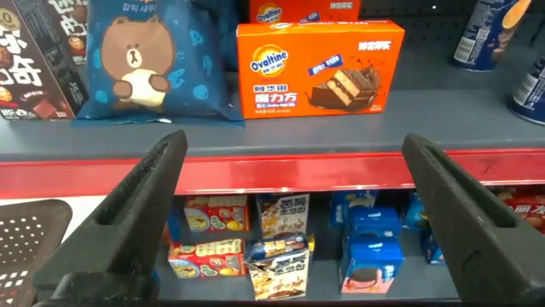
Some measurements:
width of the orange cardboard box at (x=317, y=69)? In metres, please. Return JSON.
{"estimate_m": 0.101}

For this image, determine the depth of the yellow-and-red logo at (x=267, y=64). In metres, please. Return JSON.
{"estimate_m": 0.297}

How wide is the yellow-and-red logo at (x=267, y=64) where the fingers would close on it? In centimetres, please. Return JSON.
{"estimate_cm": 3.4}

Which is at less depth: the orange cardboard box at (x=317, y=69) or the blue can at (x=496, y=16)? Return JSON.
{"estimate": "orange cardboard box"}

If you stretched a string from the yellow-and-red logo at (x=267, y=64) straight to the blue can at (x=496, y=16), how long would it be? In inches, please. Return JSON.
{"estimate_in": 13.4}

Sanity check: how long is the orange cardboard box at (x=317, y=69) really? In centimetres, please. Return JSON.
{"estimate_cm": 17.1}

